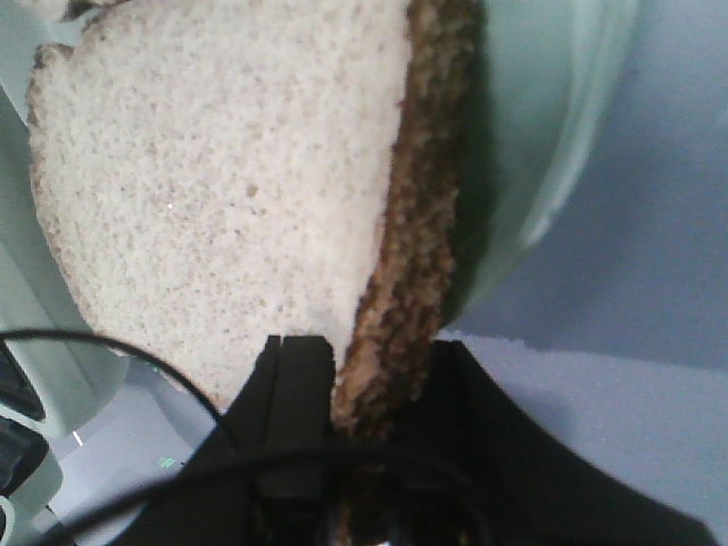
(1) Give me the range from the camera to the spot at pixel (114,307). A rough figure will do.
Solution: 17 cm
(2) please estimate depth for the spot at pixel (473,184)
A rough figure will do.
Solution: 11 cm
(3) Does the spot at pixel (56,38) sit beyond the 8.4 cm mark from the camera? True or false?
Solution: true
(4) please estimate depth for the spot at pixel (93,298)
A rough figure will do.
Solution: 18 cm
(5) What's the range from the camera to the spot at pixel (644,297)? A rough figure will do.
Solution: 11 cm
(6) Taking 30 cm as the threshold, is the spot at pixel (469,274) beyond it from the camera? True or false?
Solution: false
